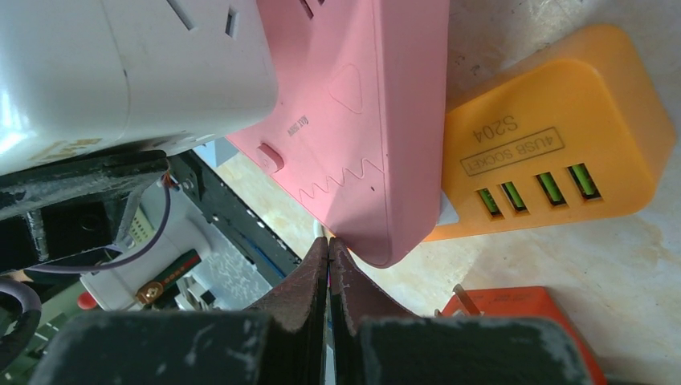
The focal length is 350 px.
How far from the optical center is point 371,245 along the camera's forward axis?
4.95 inches

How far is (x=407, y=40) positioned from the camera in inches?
3.50

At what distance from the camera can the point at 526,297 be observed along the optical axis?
0.170m

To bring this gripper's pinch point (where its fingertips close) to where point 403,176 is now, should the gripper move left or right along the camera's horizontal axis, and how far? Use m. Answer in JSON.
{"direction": "right", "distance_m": 0.023}

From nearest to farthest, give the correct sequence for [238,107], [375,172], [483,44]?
[238,107], [375,172], [483,44]

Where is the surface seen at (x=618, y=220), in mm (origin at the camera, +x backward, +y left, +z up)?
(-128, -104, -10)

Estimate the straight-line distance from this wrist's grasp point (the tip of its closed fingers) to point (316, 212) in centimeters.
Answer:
1.8

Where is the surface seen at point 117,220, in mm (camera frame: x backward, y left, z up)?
(-117, 76, -9)

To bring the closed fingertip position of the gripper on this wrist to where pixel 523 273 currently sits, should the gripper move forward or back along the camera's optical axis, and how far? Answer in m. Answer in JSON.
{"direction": "forward", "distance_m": 0.024}

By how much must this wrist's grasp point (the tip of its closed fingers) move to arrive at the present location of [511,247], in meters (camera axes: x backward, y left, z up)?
(-0.019, -0.087, -0.005)

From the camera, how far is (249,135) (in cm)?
13.8

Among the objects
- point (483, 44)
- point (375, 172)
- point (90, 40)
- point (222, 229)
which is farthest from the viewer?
point (222, 229)

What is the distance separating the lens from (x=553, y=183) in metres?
0.107

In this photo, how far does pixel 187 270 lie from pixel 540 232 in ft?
1.605

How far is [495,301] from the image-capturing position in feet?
0.595

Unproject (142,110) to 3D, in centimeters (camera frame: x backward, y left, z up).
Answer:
(-6.1, 3.5, 1.5)

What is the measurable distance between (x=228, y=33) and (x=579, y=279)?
16.9 cm

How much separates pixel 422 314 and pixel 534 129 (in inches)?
7.60

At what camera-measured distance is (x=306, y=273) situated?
3.98 inches

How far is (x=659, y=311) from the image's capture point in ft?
0.450

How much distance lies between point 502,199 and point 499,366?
0.099 metres

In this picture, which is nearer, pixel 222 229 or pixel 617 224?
pixel 617 224

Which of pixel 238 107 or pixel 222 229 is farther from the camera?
pixel 222 229

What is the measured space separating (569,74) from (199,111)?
0.284 feet

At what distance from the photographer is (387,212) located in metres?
0.111

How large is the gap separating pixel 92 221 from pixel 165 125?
0.251ft

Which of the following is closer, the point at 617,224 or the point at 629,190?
the point at 629,190
